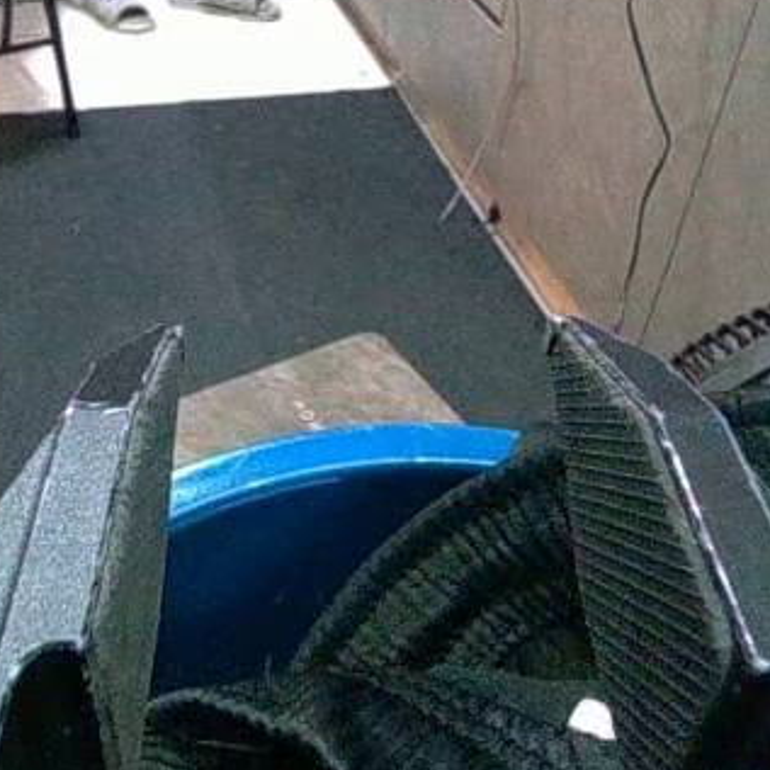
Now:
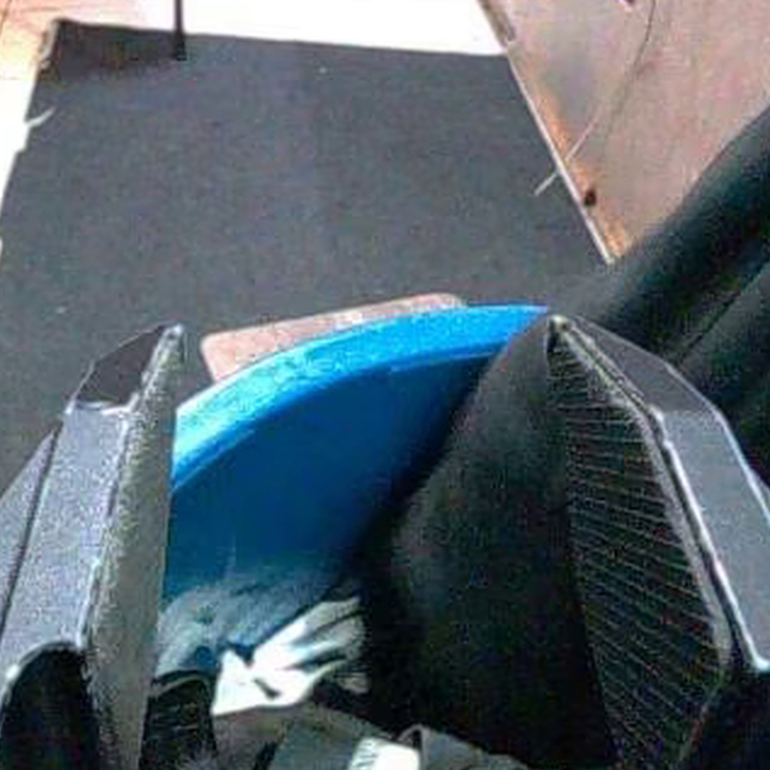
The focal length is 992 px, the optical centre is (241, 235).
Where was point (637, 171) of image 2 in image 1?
[532, 183]
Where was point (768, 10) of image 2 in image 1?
[621, 18]
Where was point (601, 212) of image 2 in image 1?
[506, 227]
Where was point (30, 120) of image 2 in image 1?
out of view
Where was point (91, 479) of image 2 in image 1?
on the gripper
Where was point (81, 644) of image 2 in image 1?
on the gripper
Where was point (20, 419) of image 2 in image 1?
out of view
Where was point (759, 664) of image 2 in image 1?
on the gripper
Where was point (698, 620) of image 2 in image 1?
on the gripper
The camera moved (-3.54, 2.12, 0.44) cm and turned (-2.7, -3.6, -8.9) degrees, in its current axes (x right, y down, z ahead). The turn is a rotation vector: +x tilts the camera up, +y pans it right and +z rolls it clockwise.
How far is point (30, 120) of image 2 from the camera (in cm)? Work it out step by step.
Same point in image 1: out of view, so can't triangulate
Estimated depth ≈ 143.7 cm
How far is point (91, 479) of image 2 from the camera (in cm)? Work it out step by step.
Same point in image 1: it moves with the camera, so can't triangulate
Estimated depth ≈ 8.1 cm
